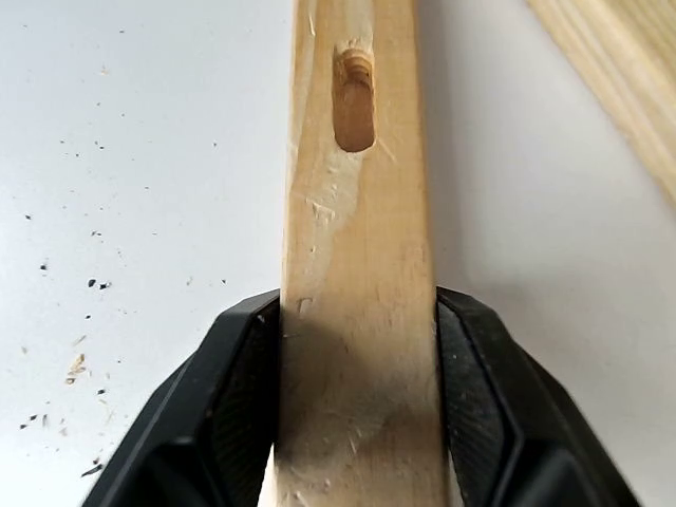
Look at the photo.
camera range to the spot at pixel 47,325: 10.4 centimeters
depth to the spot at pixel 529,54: 12.6 centimeters
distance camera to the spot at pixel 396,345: 7.7 centimeters
